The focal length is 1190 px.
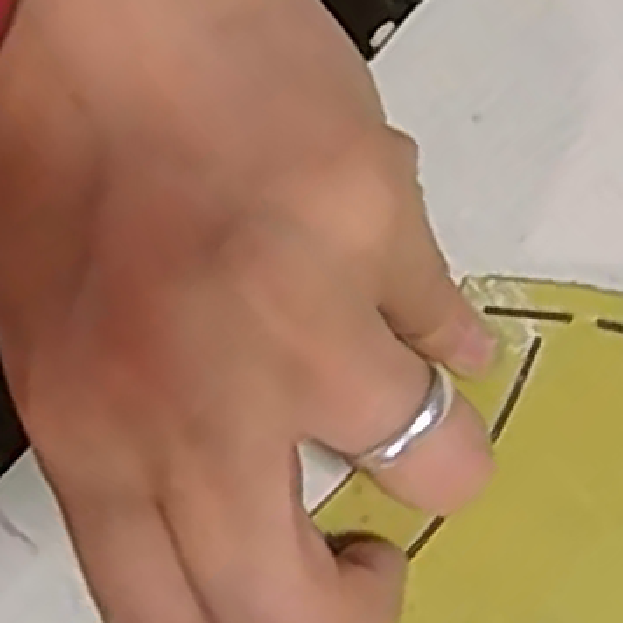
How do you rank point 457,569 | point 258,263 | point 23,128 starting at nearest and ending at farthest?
point 258,263
point 23,128
point 457,569

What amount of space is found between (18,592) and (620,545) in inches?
4.82

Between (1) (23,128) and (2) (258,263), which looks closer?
(2) (258,263)

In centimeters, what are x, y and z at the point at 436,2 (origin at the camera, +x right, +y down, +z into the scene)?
(2.9, -7.2, 27.1)

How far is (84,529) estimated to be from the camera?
0.681 feet

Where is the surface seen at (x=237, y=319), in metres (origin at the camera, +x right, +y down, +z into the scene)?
(-0.011, 0.001, 0.183)

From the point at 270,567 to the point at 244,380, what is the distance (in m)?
0.031

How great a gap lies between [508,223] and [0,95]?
11.0 centimetres

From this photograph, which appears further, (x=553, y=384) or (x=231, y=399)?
(x=553, y=384)

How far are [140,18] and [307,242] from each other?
4.7cm

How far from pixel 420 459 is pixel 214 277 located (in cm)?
4.5

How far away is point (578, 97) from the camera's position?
0.264 metres

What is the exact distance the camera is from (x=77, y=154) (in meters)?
0.195

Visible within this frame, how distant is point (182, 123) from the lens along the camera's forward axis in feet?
0.620

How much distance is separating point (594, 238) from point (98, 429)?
0.116m

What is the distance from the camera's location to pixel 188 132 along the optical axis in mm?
188

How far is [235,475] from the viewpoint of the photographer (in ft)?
0.623

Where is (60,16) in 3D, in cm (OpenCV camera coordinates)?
(-4.0, -4.8, 19.7)

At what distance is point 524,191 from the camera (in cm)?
26.0

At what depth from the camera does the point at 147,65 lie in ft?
0.633

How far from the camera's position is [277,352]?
18.4 centimetres

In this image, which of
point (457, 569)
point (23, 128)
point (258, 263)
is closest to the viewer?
point (258, 263)

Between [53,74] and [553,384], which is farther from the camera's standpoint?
[553,384]
